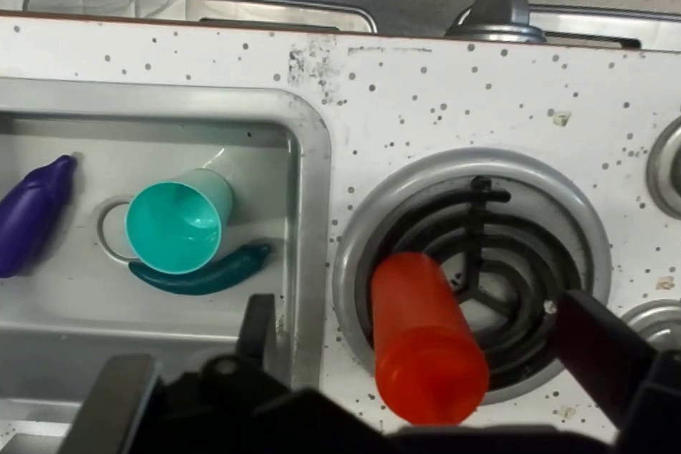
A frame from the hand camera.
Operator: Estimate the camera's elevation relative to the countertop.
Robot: It's 9.7 in up.
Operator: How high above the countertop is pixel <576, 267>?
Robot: It's 0.6 in up.
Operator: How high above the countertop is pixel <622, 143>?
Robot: Its height is 0.0 in.
